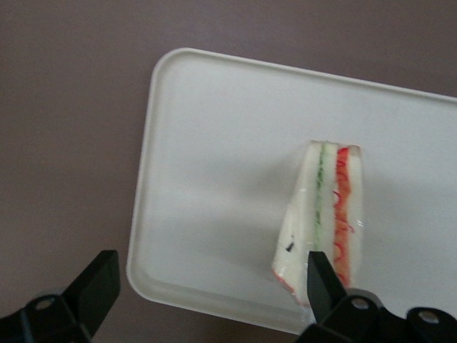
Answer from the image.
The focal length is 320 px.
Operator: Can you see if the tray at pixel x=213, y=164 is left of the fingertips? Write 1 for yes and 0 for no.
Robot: 1
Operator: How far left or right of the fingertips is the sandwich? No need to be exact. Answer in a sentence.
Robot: Compared with the fingertips, the sandwich sits off to the side by 3 inches right.
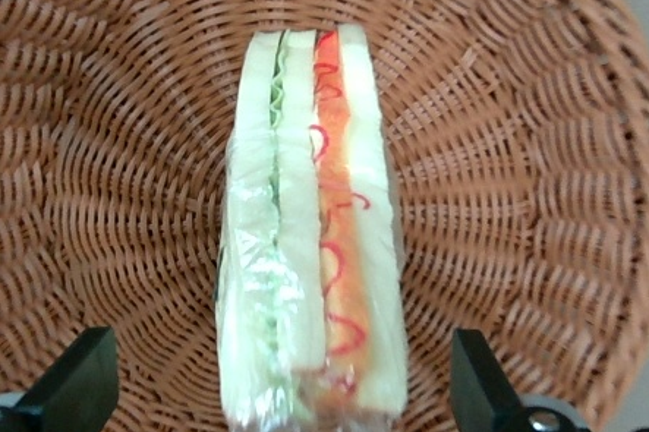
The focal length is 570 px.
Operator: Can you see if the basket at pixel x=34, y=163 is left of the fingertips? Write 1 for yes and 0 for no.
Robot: 1
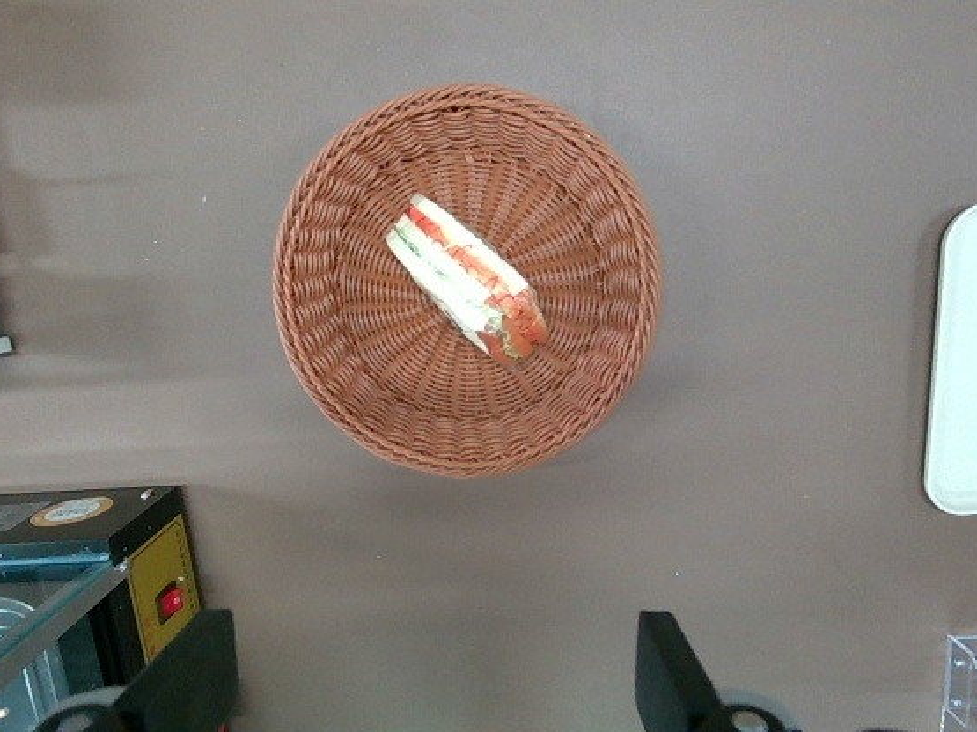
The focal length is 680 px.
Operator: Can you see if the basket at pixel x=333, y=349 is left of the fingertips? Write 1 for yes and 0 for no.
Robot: 1
